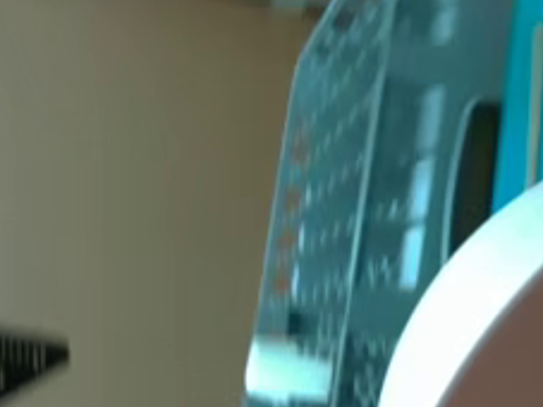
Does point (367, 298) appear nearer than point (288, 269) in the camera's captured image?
Yes

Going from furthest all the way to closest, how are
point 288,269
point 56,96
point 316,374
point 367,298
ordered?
point 56,96 > point 288,269 > point 316,374 > point 367,298

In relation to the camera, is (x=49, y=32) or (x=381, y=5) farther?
(x=49, y=32)

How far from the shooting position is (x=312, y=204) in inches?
40.63

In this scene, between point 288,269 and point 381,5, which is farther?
point 288,269

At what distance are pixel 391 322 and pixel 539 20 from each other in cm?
24.1

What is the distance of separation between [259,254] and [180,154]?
18.2 cm

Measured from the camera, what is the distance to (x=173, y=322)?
3.675 ft

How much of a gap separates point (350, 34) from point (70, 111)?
431 millimetres

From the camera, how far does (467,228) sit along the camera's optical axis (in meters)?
0.56

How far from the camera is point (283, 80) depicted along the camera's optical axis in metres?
1.18

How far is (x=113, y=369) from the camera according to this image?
1.11 meters

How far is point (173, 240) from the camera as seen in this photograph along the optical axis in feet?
3.71

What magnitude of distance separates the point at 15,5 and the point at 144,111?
217 millimetres

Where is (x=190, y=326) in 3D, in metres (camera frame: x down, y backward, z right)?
(0.178, -1.122, -0.113)

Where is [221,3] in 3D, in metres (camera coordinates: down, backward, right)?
(-0.288, -1.184, -0.068)

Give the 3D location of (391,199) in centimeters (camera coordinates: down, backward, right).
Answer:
(-0.2, -56.5, 8.8)

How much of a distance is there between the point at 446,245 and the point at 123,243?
2.137 ft

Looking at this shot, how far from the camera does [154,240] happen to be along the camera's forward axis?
1.13 m

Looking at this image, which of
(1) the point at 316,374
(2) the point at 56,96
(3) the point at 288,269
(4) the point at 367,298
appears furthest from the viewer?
(2) the point at 56,96

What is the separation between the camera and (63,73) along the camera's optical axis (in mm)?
1136

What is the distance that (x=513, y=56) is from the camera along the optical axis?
0.57m

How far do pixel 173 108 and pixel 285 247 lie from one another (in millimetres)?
270
